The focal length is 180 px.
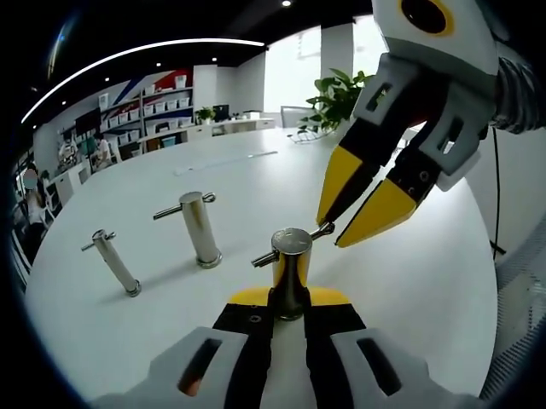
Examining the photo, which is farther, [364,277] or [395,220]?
[364,277]

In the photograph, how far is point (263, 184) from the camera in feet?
1.01

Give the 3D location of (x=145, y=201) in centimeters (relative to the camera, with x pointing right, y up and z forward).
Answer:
(-24.6, 1.3, 25.0)

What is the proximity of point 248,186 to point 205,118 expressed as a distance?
3189 mm

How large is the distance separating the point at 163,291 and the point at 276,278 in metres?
0.10

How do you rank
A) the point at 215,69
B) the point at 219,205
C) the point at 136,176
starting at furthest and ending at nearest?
the point at 215,69 → the point at 136,176 → the point at 219,205

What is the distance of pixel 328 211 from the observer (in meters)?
0.10

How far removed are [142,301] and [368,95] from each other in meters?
0.23

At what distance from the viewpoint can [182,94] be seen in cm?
368.0

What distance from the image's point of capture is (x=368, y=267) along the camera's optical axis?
0.484 feet

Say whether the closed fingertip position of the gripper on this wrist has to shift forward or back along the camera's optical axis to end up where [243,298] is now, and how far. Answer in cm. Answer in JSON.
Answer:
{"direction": "back", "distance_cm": 3.0}

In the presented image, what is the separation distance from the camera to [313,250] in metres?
0.17

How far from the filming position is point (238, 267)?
5.88 inches

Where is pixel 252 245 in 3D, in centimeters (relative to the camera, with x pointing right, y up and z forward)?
(-3.2, -3.7, 17.5)

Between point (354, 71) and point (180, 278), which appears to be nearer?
point (180, 278)

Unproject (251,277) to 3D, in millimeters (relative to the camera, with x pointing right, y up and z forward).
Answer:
(-27, -57, 140)

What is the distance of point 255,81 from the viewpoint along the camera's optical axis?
155.92 inches

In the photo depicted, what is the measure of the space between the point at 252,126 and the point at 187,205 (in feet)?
11.40

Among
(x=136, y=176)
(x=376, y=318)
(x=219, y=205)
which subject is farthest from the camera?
(x=136, y=176)

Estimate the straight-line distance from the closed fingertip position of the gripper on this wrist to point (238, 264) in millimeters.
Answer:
58

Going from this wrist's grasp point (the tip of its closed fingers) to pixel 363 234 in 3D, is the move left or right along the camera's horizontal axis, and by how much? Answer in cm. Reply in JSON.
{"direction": "right", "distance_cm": 3.7}

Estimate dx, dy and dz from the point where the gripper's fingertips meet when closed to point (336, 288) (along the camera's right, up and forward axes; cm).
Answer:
(3.8, -0.5, 1.5)

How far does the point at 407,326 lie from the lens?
0.294 ft

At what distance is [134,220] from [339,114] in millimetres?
768

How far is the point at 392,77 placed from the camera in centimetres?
7.4

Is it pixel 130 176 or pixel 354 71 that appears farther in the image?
pixel 354 71

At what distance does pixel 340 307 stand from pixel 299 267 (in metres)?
0.03
